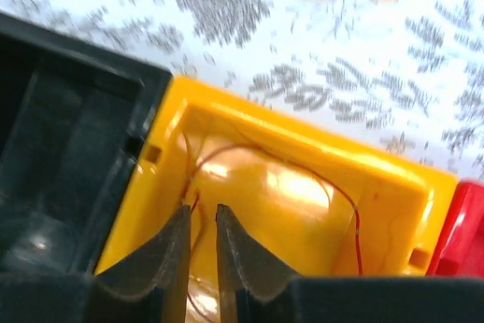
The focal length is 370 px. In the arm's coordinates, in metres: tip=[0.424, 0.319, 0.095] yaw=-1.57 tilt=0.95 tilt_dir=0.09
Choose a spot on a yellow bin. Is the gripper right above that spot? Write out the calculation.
Yellow bin: pixel (393, 191)
Spot straight below the gripper: (220, 207)
Error right in the image ≈ 0.078 m
Error up in the image ≈ 0.009 m
Image right, in the arm's axes = (cos(yaw), sin(yaw)) = (cos(-1.57), sin(-1.57)) = (0.001, -1.000)
Image up, in the arm's axes = (-sin(yaw), cos(yaw)) = (1.000, 0.001)
Move = error right × image right + error up × image up = 0.078 × (0.001, -1.000) + 0.009 × (1.000, 0.001) = (0.009, -0.078) m
Goal = tip + move = (0.424, 0.319) + (0.009, -0.078) = (0.433, 0.241) m
Length of the move = √(0.009² + (-0.078)²) = 0.079 m
Lined up (within 0.02 m)? 0.079 ≥ 0.02, so no
